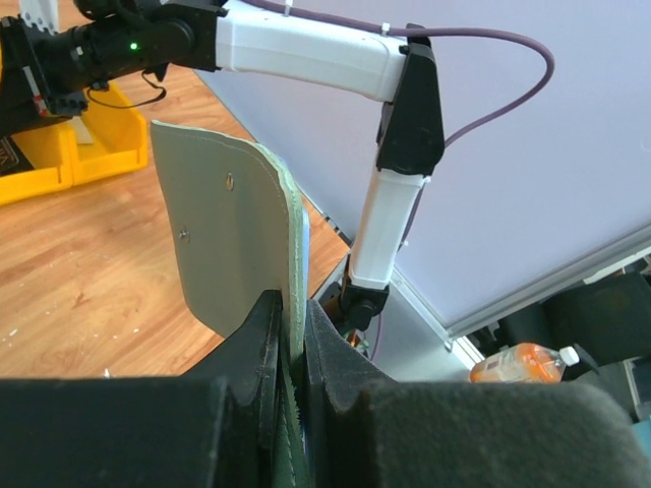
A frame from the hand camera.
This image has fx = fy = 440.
Distance of pixel 637,156 from the lens?
729 millimeters
Compared to the holder at 230,229, how much farther from the lens is pixel 524,110?
599 millimeters
Now find how far pixel 235,63 is from the holder at 230,229.
310 millimeters
Find the distance between pixel 532,186 and the camera.
807 millimeters
What's the straight distance from pixel 532,186 over to pixel 215,288?
759 millimeters
Which is more close to camera, pixel 235,63 or pixel 416,220?
pixel 235,63
From the camera's point of view, which is nearer: pixel 215,288 or pixel 425,231?
pixel 215,288
